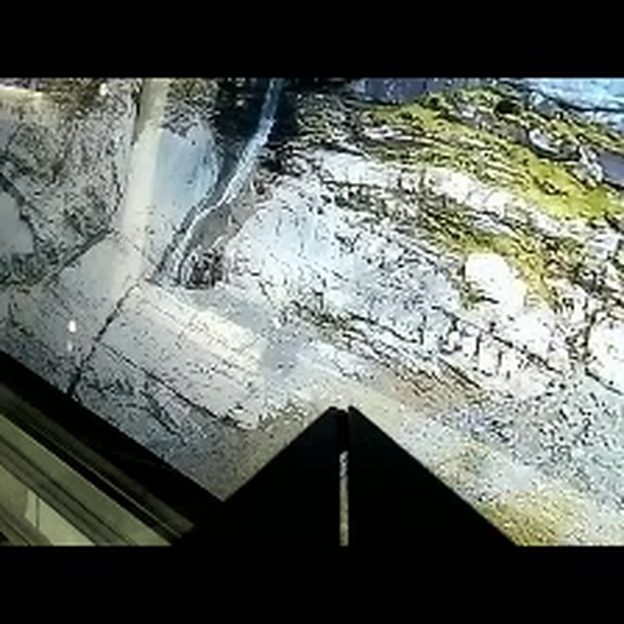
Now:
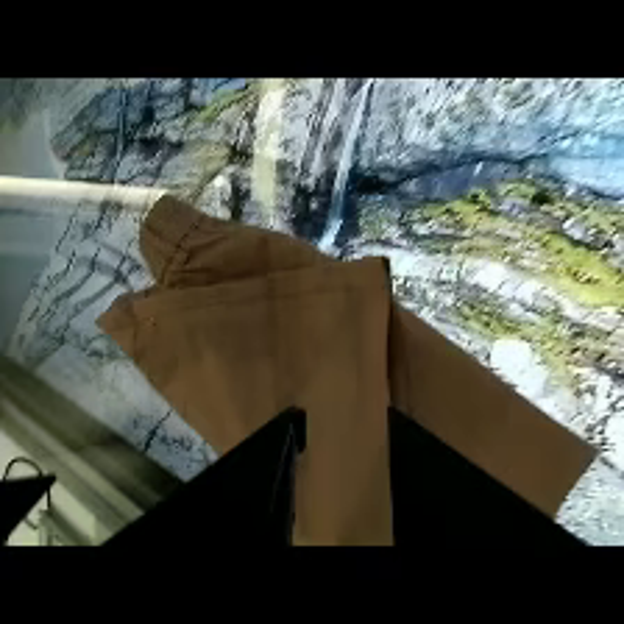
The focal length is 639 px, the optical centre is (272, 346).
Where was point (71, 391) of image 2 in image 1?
out of view
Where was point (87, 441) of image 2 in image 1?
out of view
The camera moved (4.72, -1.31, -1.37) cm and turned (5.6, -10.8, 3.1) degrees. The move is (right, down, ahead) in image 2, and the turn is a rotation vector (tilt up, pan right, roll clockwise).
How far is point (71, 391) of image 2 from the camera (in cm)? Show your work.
Match in image 1: out of view, so can't triangulate
Estimated depth: about 79.8 cm
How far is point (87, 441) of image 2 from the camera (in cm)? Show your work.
Match in image 1: out of view, so can't triangulate
Estimated depth: about 78.8 cm
